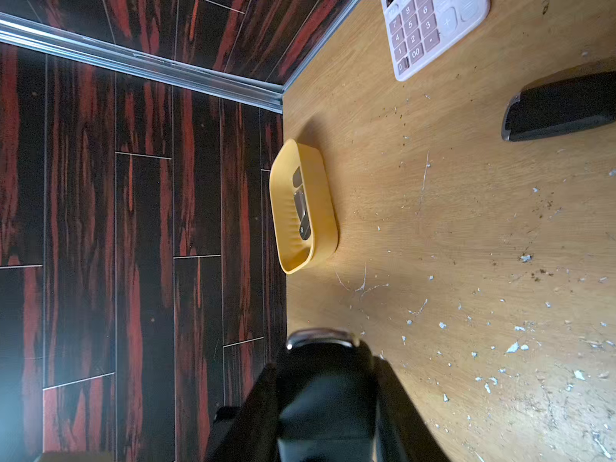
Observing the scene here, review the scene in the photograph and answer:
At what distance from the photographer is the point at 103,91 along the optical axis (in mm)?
590

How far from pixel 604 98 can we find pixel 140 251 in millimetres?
754

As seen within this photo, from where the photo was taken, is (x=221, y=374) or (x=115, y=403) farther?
(x=221, y=374)

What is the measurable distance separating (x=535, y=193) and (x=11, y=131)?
843 millimetres

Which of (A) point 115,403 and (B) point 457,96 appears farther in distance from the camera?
(A) point 115,403

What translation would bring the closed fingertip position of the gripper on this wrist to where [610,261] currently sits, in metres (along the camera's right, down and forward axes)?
(0.220, -0.029, 0.087)

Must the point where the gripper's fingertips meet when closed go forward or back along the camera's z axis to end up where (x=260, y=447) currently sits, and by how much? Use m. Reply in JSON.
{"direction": "back", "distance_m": 0.027}

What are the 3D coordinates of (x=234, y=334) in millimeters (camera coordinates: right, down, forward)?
(-198, 262, 713)

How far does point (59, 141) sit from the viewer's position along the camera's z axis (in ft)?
1.81

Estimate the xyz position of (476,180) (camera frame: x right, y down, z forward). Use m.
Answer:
(0.179, -0.050, 0.265)

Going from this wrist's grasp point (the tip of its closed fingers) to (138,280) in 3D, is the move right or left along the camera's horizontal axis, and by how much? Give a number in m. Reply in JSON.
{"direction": "left", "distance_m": 0.394}

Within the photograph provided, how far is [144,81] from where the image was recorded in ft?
2.06

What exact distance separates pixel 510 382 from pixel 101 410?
0.76m

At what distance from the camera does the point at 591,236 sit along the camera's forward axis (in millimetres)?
190

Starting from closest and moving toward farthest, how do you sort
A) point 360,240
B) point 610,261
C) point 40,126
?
point 610,261
point 360,240
point 40,126

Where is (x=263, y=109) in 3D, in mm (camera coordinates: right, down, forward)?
(-130, -336, 767)

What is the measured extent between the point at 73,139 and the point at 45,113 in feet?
0.20

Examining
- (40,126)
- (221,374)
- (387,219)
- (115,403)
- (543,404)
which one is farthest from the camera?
(221,374)

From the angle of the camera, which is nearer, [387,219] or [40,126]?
[387,219]

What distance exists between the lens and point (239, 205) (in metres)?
0.73

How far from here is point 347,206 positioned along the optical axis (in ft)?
1.52

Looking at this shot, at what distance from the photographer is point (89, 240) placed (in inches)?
22.50

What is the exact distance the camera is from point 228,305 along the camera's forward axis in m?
0.71

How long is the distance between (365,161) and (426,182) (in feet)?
0.40

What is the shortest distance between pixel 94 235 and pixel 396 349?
641 mm

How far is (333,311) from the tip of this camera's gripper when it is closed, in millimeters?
423

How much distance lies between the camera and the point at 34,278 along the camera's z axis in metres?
0.53
